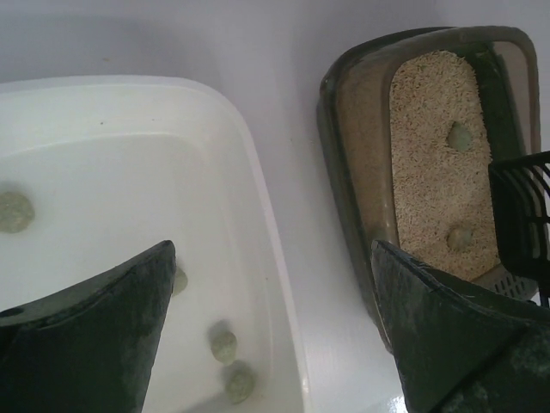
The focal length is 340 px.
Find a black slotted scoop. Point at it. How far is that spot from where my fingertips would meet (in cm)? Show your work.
Where the fingertips would meet: at (272, 249), depth ~ 14.9 cm
Black slotted scoop: at (520, 207), depth ~ 30.7 cm
Forward = object depth - fingertip depth = 30.7 - 14.9 = 15.8 cm
Right of the fingertips ~ 22.8 cm
Down from the fingertips ~ -1.8 cm
Distance = sqrt(forward**2 + right**2 + down**2) = sqrt(15.8**2 + 22.8**2 + (-1.8)**2) = 27.8 cm
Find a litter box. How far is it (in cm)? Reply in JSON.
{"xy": [357, 129], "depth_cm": 30.8}
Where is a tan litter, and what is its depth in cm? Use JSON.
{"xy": [430, 172], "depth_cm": 42.9}
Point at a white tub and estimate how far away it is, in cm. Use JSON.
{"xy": [198, 164], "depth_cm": 33.6}
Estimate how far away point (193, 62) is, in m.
0.336
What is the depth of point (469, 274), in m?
0.452
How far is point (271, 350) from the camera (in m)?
0.345
